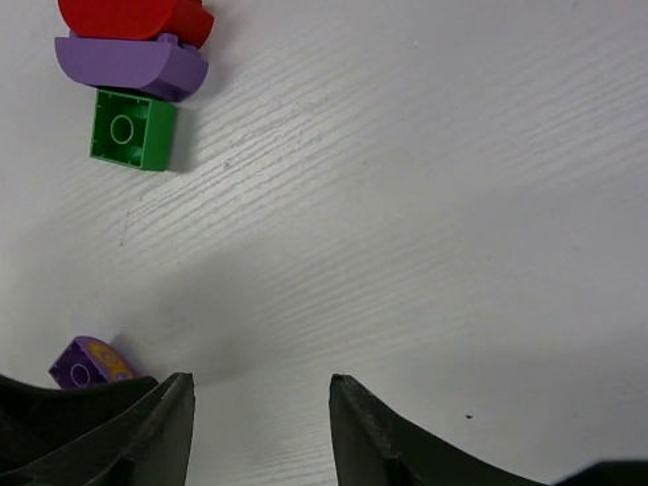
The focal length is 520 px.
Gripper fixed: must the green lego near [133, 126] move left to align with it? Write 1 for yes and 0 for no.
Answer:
0
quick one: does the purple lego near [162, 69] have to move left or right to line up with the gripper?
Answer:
Right
